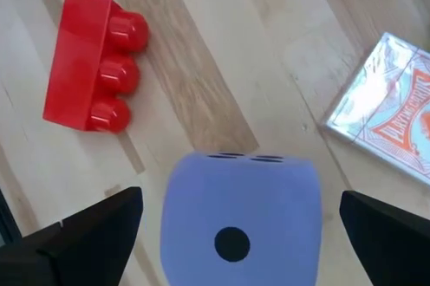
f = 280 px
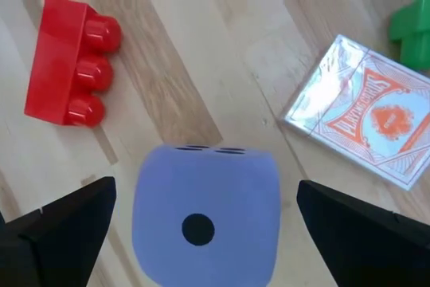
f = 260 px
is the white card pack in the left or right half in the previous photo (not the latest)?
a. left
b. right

b

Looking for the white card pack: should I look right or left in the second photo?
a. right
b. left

a

